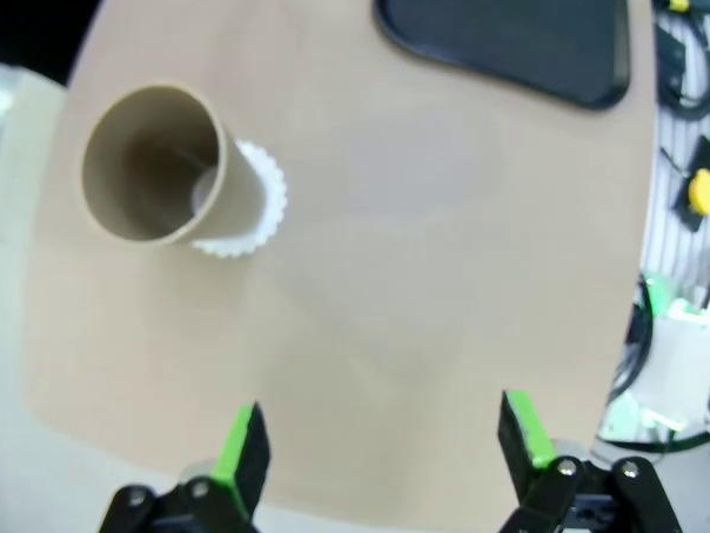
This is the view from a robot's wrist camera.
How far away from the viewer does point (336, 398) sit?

approx. 35.9cm

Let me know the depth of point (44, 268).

approx. 35.2cm

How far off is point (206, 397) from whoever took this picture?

approx. 35.8cm

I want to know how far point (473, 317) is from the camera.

approx. 35.7cm

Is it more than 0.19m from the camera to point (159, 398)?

yes

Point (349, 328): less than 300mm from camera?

no

